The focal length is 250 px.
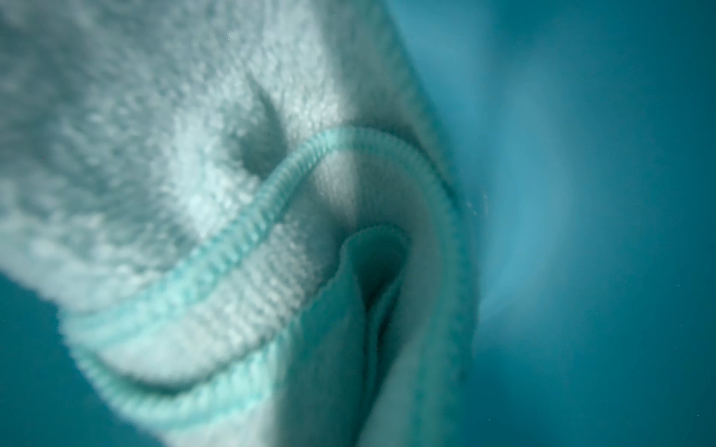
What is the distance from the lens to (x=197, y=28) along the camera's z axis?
0.159 ft

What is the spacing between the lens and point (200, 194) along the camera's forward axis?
0.051 meters

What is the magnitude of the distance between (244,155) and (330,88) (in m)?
0.025

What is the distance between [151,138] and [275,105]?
0.083 feet

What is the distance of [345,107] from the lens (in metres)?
0.062

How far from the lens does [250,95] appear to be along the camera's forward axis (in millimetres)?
54

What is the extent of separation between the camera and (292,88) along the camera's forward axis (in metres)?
0.057

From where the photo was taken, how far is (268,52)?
5.3 centimetres

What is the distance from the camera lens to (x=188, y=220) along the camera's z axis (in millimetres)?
51

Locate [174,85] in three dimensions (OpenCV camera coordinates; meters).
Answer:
(-0.034, -0.025, 0.049)

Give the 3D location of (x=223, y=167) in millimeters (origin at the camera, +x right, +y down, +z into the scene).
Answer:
(-26, -10, 52)

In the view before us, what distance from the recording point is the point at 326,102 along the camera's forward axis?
0.060m

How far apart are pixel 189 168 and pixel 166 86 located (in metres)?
0.015

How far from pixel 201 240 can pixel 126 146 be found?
0.071 ft

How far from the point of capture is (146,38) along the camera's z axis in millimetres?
47

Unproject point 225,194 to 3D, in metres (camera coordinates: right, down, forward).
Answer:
(-0.025, -0.005, 0.051)
